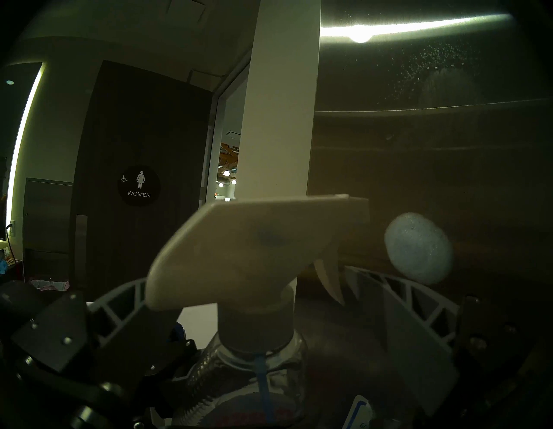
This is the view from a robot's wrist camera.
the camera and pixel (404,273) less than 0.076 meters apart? No
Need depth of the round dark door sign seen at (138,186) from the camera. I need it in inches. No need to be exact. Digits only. 57
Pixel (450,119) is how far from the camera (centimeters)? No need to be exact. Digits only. 10
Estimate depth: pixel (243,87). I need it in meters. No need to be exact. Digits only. 1.78
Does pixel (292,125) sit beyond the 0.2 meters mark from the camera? Yes
